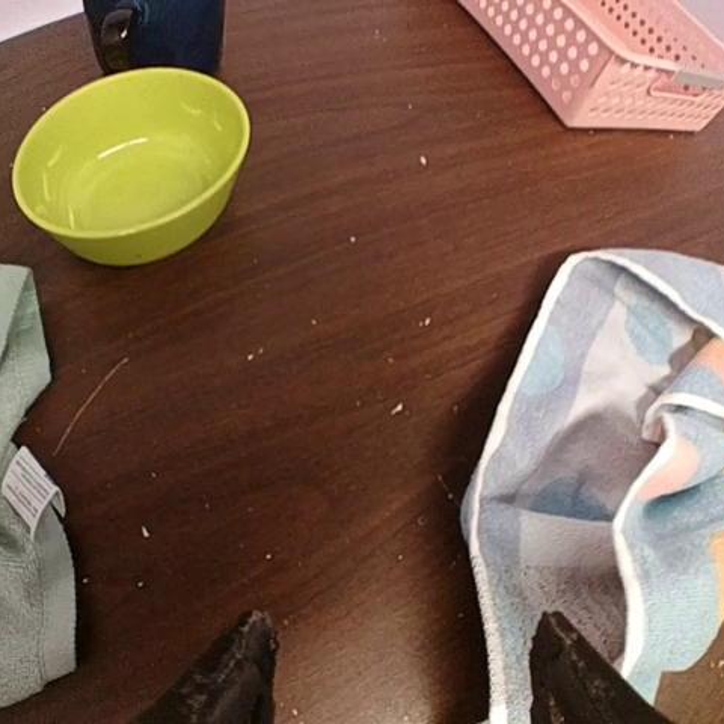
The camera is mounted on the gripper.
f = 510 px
Prompt: Left/right offset of the lime-green bowl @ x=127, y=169 with respect to the end effector (inches)? Round it. Don't use digits.
Response: left: six inches

Prompt: Does reaching the pink basket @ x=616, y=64 mean moving the hand left or right?
Response: right

Prompt: Is the spotted towel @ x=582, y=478 on the left or right of the gripper as seen in the photo?
Response: right

Prompt: Is the spotted towel beyond where the jaws end up after a 2 inches advance along their pointing direction?
Response: yes

Prompt: How far forward, along the gripper's axis, is the lime-green bowl from the tips of the jaws (inches)? Round it. Don't use digits.
Response: seven inches

